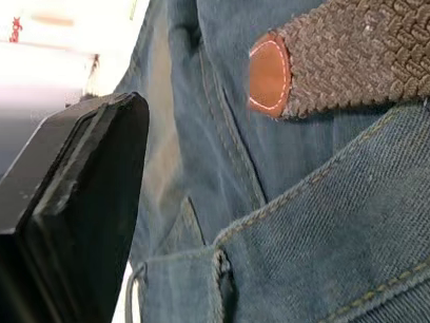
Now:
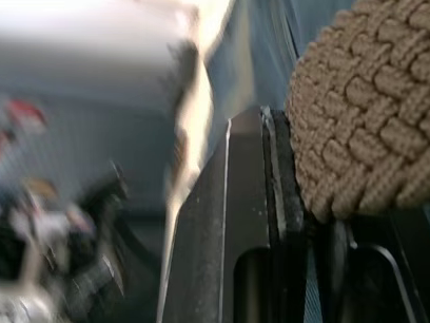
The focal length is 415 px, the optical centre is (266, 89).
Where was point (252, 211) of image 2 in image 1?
on the gripper
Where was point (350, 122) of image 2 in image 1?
moved
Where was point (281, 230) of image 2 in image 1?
on the gripper
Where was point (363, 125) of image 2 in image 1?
moved
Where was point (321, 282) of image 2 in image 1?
on the gripper
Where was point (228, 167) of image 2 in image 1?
on the gripper
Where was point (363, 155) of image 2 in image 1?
moved
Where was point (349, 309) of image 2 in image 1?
on the gripper
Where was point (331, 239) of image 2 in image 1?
on the gripper
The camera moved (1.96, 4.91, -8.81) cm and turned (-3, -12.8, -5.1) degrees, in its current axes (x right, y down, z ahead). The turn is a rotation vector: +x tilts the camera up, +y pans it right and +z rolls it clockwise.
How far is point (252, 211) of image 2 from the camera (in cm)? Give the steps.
Match in image 1: it moves with the camera, so can't triangulate
Depth ≈ 5.8 cm
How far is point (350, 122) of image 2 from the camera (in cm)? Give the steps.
Match in image 1: it moved, so can't triangulate
Depth ≈ 6.0 cm
